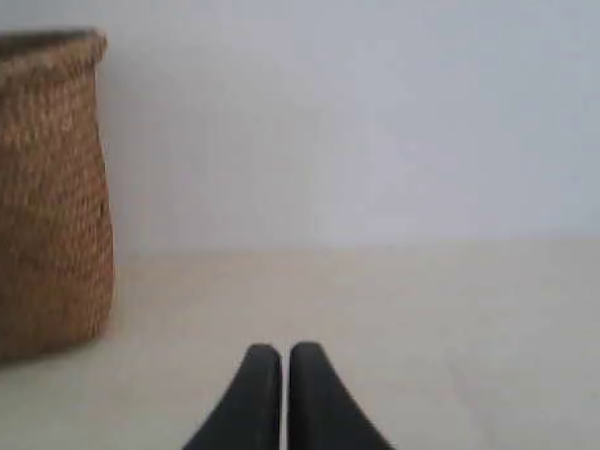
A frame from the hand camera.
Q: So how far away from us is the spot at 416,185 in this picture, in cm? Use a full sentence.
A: Measured from the camera, the spot at 416,185 is 67.8 centimetres away.
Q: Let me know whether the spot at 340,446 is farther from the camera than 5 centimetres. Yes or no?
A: Yes
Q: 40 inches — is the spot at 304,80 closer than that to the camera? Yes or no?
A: Yes
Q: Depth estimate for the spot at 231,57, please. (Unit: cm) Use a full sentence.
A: The spot at 231,57 appears at a camera distance of 61.6 centimetres.
